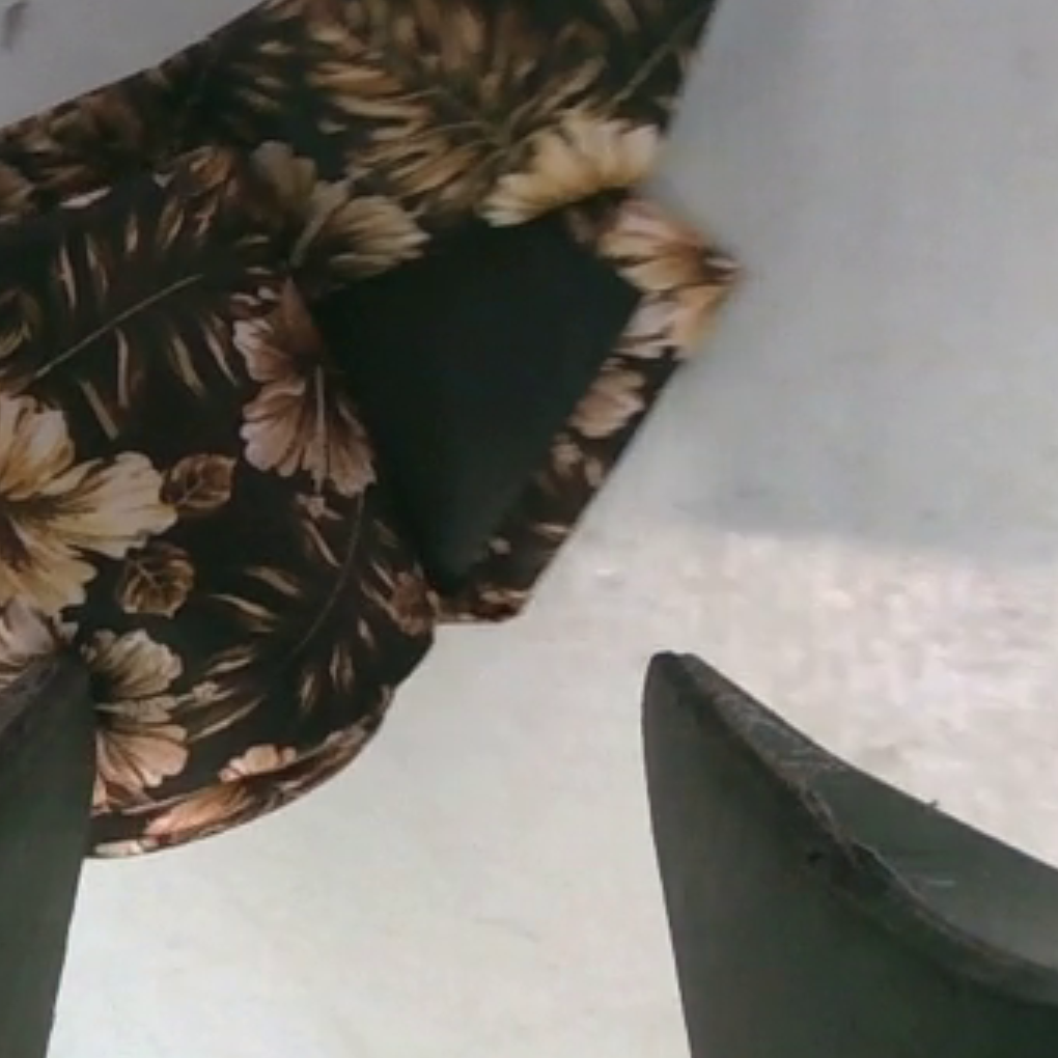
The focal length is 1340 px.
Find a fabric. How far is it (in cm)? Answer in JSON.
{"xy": [169, 393], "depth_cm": 14.2}
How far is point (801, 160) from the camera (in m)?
0.14
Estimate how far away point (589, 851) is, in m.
0.20
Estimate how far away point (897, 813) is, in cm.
9.7
